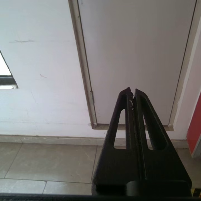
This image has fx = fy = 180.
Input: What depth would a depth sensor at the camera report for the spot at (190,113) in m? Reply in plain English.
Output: From the lens, the spot at (190,113) is about 1.073m away.
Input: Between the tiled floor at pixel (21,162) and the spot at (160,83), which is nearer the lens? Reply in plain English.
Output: In the depth comparison of the spot at (160,83) and the tiled floor at pixel (21,162), the closer one is the spot at (160,83).
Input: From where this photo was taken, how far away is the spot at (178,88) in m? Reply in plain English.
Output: Relative to the camera, the spot at (178,88) sits at a depth of 1.016m.
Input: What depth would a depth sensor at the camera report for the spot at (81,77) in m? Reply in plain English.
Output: As far as I can tell, the spot at (81,77) is 1.023m from the camera.
